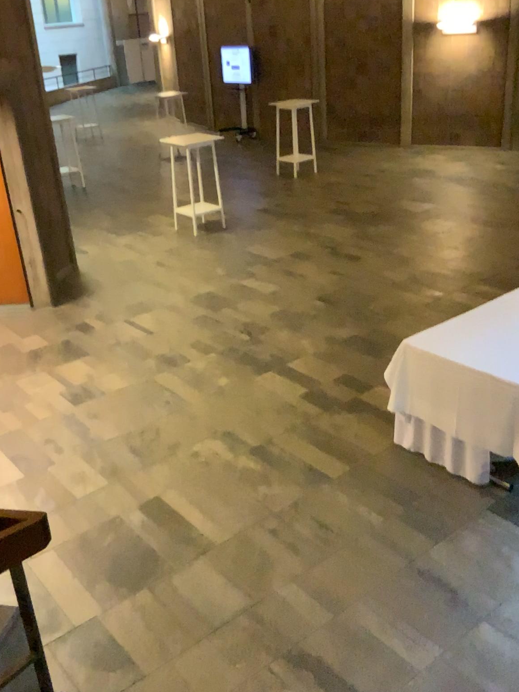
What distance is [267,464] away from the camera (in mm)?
4431

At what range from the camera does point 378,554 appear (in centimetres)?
365

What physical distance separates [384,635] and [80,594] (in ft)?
4.82

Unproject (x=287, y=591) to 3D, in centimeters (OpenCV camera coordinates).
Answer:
(14, 118, 346)

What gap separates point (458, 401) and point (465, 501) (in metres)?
0.56

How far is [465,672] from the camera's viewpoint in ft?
9.81

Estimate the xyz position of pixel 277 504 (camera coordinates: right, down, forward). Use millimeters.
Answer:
(103, 901, 4071)

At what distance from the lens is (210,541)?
3.82 metres

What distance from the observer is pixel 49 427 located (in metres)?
4.97

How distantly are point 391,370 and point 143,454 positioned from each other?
1663 mm

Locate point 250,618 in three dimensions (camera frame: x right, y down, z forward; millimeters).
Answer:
(-39, 1257, 3317)

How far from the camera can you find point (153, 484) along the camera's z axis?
432 cm

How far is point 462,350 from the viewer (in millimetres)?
4067

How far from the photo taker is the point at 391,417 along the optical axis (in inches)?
180

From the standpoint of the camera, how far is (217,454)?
4564mm
